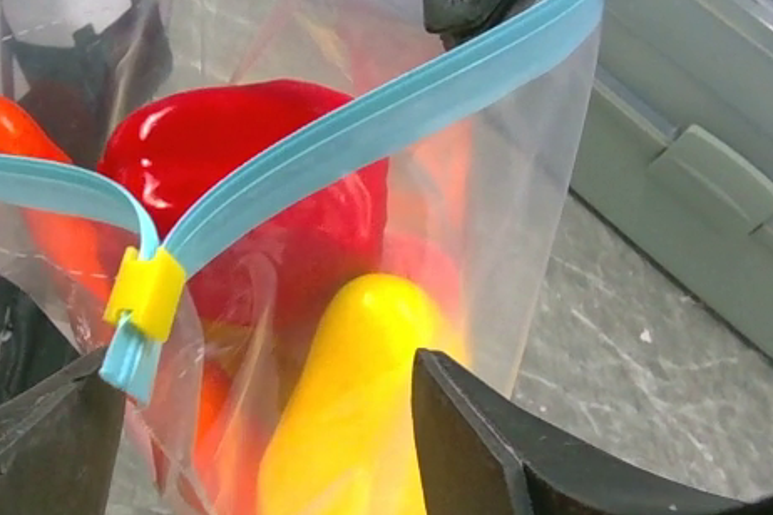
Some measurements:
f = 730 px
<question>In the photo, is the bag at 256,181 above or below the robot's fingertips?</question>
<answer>Above.</answer>
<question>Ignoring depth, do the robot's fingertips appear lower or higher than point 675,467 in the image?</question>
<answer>Higher.</answer>
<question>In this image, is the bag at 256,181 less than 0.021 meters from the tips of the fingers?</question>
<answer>No.</answer>
